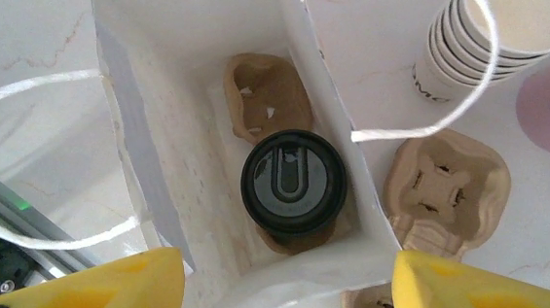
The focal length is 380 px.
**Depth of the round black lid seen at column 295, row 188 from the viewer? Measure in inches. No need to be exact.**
12 in

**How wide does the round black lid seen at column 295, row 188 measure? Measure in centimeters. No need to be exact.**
9 cm

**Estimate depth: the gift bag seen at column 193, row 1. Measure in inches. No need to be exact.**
11 in

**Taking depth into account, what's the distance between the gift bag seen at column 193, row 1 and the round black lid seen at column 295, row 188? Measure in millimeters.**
158 mm

